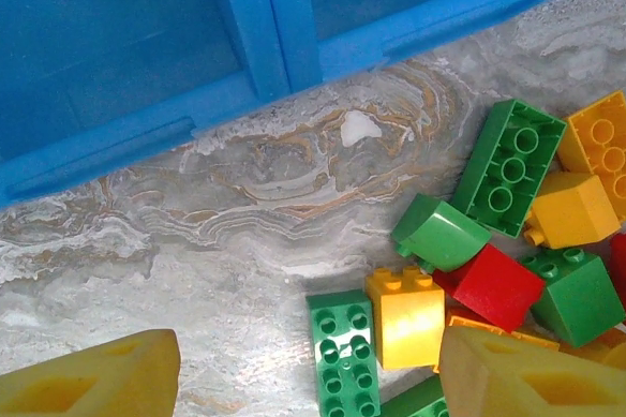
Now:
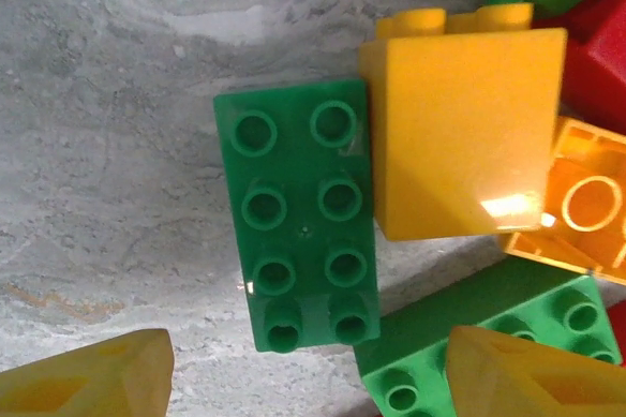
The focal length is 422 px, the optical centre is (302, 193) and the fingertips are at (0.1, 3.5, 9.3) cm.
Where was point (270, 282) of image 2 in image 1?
[332, 389]
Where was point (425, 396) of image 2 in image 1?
out of view
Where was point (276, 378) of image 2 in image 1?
out of view
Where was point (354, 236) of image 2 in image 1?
[368, 367]
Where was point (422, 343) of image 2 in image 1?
out of view
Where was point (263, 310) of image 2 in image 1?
[327, 403]
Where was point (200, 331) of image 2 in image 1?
[285, 416]
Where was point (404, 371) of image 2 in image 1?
out of view
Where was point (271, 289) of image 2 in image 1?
[333, 392]
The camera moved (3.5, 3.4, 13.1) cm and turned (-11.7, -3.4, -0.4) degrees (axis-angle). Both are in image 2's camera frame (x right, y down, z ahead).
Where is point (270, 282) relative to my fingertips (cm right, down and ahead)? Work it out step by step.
Match in image 1: (332, 389)
Lens distortion: small
Without the rotation = (332, 389) rotated by (11.7, 3.4, 0.4) degrees = (353, 293)
Shift in x = 353 - 270 = 83 px
Pixels from centre = 353 - 302 = 51 px
Depth = (focal length * move right - pixels from centre * move ahead) / shift = (422 * 3.5 - 51 * 13.1) / 83 = (1477 - 668.1) / 83 = 808.9 / 83 = 9.7 cm
Right of the camera = (x - centre x) * depth / focal length = (270 - 302) * 9.7 / 422 = -0.7 cm
Down from the camera = (y - centre y) * depth / focal length = (282 - 193) * 9.7 / 422 = 2.0 cm
From the fingertips = (right, down, depth) - fingertips = (-0.7, 2.0, 9.7) - (0.1, 3.5, 9.3) = (-0.8, -1.5, 0.4) cm
Would the fingertips close on that exact spot? maybe
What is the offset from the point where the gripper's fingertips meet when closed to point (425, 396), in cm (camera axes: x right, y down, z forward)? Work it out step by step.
Match in image 1: out of view, so can't triangulate
Estimated depth ~ 11.1 cm
Right of the camera = (x - centre x) * depth / focal length = (425 - 302) * 11.1 / 422 = 3.2 cm
Down from the camera = (y - centre y) * depth / focal length = (396 - 193) * 11.1 / 422 = 5.3 cm
From the fingertips = (right, down, depth) - fingertips = (3.2, 5.3, 11.1) - (0.1, 3.5, 9.3) = (3.1, 1.8, 1.8) cm
Would the fingertips close on that exact spot? no
